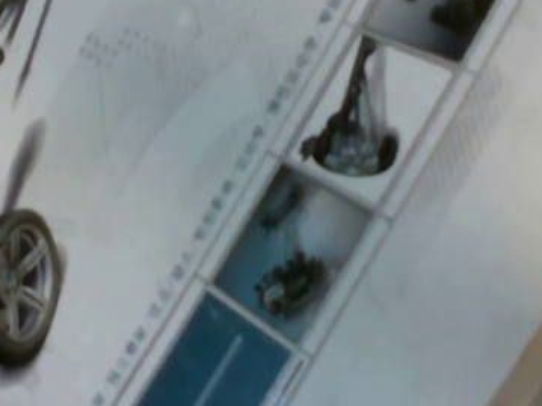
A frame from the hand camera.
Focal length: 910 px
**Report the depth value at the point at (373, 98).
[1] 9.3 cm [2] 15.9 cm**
2

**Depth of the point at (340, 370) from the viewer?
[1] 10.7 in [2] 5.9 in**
2

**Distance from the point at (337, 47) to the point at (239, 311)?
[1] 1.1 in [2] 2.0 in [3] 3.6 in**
2

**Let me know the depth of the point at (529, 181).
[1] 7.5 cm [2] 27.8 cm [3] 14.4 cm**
3

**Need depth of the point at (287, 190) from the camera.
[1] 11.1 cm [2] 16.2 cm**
2

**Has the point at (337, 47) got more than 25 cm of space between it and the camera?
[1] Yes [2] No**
2

